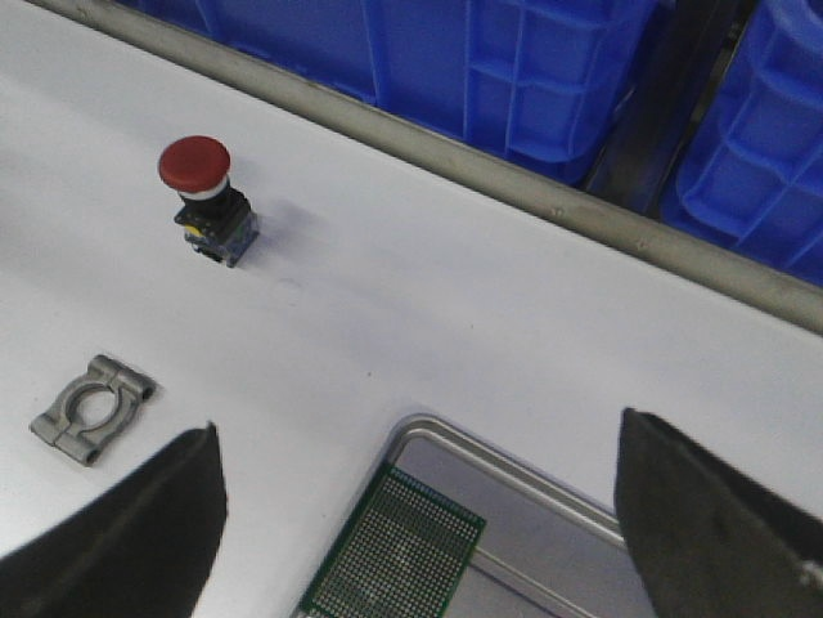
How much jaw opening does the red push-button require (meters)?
0.038
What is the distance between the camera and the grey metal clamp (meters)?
0.334
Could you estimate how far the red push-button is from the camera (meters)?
0.344
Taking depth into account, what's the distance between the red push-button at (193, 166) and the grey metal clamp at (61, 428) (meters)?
0.154
